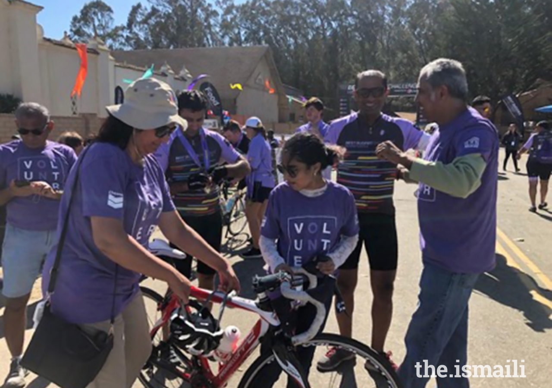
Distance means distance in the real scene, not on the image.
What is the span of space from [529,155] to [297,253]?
9449 millimetres

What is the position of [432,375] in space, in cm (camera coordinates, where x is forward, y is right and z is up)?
(266, 92, -107)

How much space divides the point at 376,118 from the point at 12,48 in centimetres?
1442

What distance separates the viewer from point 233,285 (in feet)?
8.18

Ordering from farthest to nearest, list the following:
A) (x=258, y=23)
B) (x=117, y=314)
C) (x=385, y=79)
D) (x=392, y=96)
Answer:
1. (x=258, y=23)
2. (x=392, y=96)
3. (x=385, y=79)
4. (x=117, y=314)

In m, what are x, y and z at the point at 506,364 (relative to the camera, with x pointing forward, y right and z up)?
(3.54, 1.80, -1.33)

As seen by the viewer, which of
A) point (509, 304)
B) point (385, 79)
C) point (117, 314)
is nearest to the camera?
point (117, 314)

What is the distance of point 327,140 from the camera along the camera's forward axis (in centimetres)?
357

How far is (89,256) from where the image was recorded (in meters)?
2.02

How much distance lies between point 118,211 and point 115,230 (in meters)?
0.08

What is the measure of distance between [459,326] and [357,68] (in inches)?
2384

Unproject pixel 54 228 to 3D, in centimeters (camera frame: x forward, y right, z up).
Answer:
(346, -169, -26)

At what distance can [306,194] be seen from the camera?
2627 mm

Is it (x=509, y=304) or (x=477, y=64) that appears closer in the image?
(x=509, y=304)

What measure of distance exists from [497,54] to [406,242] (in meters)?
43.6

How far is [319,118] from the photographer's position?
20.7 feet

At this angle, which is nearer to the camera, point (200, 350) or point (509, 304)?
point (200, 350)

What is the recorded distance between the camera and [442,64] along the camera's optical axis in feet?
7.71

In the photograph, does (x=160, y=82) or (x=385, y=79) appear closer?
(x=160, y=82)

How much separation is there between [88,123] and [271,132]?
6105 millimetres

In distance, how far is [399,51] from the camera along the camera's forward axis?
62000mm

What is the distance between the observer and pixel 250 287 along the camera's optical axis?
541cm

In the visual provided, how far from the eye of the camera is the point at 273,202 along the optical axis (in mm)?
2682
